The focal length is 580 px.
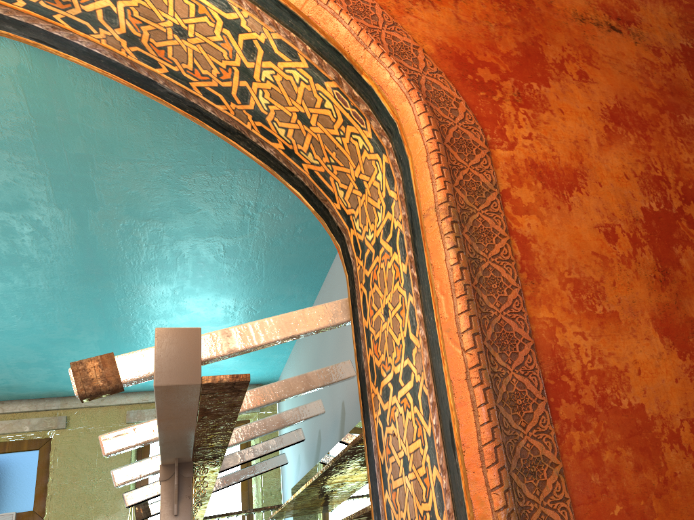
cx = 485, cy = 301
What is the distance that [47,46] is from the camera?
3024mm

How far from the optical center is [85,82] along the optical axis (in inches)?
135

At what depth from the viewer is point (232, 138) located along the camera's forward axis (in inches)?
128

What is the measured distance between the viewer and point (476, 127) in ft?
8.29

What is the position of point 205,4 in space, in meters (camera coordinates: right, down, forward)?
(-1.29, -1.34, 2.60)

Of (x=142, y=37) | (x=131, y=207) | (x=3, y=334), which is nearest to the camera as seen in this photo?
(x=142, y=37)

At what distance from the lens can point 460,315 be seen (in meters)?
2.01

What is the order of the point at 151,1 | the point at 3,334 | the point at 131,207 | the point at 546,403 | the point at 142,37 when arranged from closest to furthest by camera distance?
the point at 546,403, the point at 151,1, the point at 142,37, the point at 131,207, the point at 3,334

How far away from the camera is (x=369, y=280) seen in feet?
9.35

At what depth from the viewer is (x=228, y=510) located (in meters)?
8.45

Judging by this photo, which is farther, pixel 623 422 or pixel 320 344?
pixel 320 344

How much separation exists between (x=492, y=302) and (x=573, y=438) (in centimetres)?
58

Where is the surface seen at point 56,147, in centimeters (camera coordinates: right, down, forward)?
(-287, -103, 384)

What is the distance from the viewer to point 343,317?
10.6 ft

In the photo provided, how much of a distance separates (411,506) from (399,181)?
53.2 inches

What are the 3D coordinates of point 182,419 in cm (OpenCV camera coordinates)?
(-149, 58, 284)

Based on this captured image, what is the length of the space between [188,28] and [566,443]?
2.59 m

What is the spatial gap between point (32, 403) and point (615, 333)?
8678 millimetres

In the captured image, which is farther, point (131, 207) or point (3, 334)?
point (3, 334)

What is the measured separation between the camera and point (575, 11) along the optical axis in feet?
10.8

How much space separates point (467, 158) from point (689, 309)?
4.02 feet

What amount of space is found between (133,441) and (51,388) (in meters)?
5.27
